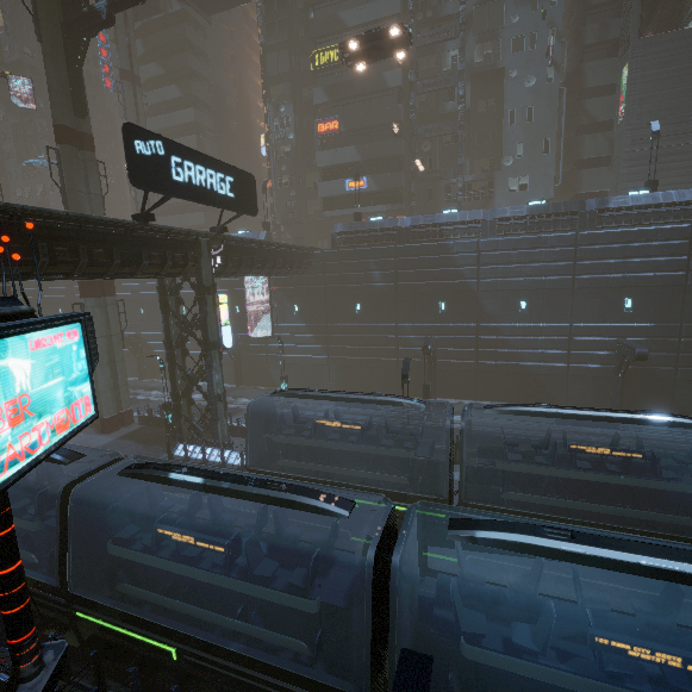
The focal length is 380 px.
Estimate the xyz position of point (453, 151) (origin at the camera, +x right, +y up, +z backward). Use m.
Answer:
(10.97, 19.97, -39.44)

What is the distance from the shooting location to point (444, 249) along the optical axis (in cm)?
2805

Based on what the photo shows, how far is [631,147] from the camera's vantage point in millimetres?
32352

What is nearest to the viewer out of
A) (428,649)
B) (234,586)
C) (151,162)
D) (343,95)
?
(234,586)

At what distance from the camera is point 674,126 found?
31241mm

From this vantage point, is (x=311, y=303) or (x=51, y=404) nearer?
(x=51, y=404)

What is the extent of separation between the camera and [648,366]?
25453mm

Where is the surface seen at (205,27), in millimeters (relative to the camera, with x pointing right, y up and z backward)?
(-17643, 39797, -47196)

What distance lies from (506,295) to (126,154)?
24.2 metres

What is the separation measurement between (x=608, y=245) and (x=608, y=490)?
709 inches

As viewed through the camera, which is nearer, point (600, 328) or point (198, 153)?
point (198, 153)

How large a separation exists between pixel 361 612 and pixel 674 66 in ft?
143

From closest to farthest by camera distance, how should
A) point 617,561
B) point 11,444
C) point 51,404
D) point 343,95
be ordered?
point 11,444 → point 51,404 → point 617,561 → point 343,95

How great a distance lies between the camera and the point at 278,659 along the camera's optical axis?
773 centimetres

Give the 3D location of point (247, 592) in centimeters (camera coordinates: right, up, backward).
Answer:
(-207, -513, -789)

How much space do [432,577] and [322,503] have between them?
28.1ft

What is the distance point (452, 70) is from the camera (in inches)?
1457

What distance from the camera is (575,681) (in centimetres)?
592

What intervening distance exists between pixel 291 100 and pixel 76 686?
47.1 metres

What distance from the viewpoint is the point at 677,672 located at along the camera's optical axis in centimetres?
594

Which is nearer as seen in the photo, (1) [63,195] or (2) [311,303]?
(1) [63,195]

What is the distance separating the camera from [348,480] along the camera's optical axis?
15.7 metres

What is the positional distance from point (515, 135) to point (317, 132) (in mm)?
19171
